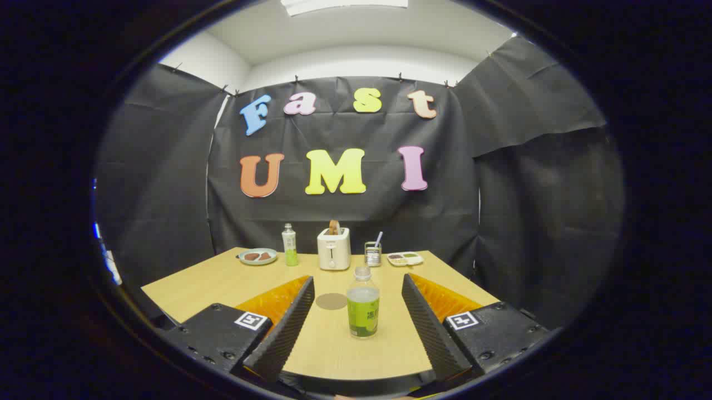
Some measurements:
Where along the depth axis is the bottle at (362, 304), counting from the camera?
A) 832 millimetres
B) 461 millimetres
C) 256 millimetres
C

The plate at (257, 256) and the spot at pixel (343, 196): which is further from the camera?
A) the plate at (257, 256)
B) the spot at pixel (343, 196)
B

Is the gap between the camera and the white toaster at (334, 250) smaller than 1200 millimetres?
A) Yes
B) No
A

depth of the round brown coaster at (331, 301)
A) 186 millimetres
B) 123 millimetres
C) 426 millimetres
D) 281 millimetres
C

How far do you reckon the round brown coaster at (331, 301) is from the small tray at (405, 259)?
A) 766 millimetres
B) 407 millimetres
B

